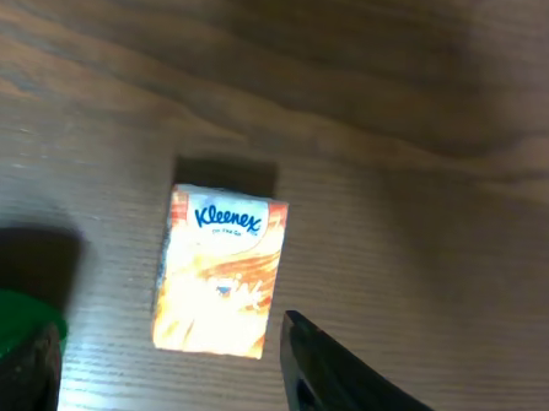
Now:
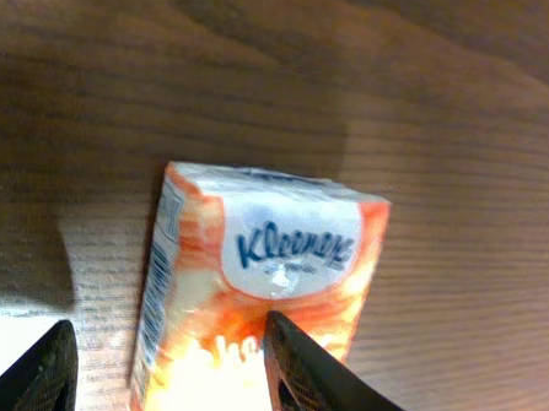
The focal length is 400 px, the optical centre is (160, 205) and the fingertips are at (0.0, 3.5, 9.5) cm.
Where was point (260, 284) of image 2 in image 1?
[211, 239]
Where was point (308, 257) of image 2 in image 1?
[235, 225]
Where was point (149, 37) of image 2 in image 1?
[181, 127]
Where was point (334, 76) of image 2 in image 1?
[279, 147]
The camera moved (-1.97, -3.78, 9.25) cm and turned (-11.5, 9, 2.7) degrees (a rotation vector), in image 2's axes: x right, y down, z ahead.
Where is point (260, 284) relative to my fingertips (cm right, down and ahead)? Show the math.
Same point in image 1: (211, 239)
Lens distortion: small
Corrected for the turn = (211, 239) rotated by (11.5, -9, -2.7) degrees = (147, 157)
Disparity in y = 157 - 284 = -127 px
Pixels from centre = 157 - 205 = -48 px
Depth = (focal length × move down - pixels from centre × move ahead) / disparity = (400 × (-3.78) - (-48) × 9.25) / (-127) = (-1512 - (-444)) / (-127) = -1068 / (-127) = 8.4 cm
Right of the camera = (x - centre x) × depth / focal length = (260 - 160) × 8.4 / 400 = 2.1 cm
Down from the camera = (y - centre y) × depth / focal length = (284 - 205) × 8.4 / 400 = 1.7 cm
From the fingertips = (right, down, depth) - fingertips = (2.1, 1.7, 8.4) - (0.0, 3.5, 9.5) = (2.1, -1.8, -1.1) cm
Between the fingers? no
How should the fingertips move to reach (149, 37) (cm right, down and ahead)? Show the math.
Same point in image 1: (181, 127)
Lens distortion: small
Corrected for the turn = (181, 127) rotated by (11.5, -9, -2.7) degrees = (111, 39)
Disparity in x = 111 - 149 = -38 px
Pixels from centre = 111 - 160 = -49 px
Depth = (focal length × move right - pixels from centre × move ahead) / disparity = (400 × (-1.97) - (-49) × 9.25) / (-38) = (-788 - (-453.25)) / (-38) = -334.75 / (-38) = 8.8 cm
Right of the camera = (x - centre x) × depth / focal length = (149 - 160) × 8.8 / 400 = -0.2 cm
Down from the camera = (y - centre y) × depth / focal length = (37 - 205) × 8.8 / 400 = -3.7 cm
From the fingertips = (right, down, depth) - fingertips = (-0.2, -3.7, 8.8) - (0.0, 3.5, 9.5) = (-0.2, -7.2, -0.7) cm
Between the fingers? no
